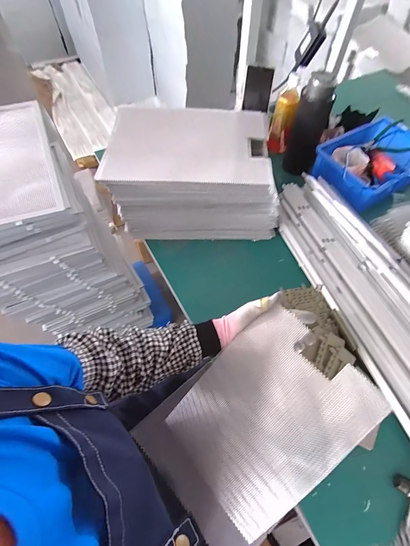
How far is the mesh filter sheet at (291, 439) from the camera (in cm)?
45.5
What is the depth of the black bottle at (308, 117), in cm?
72.0
